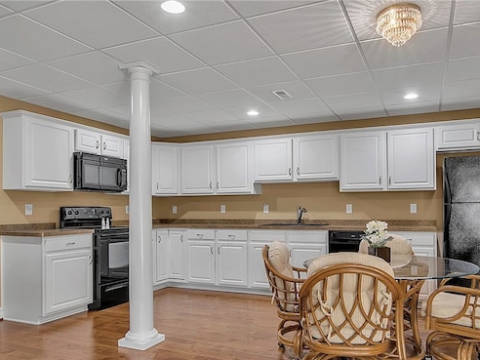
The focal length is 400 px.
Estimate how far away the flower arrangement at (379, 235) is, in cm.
288.1
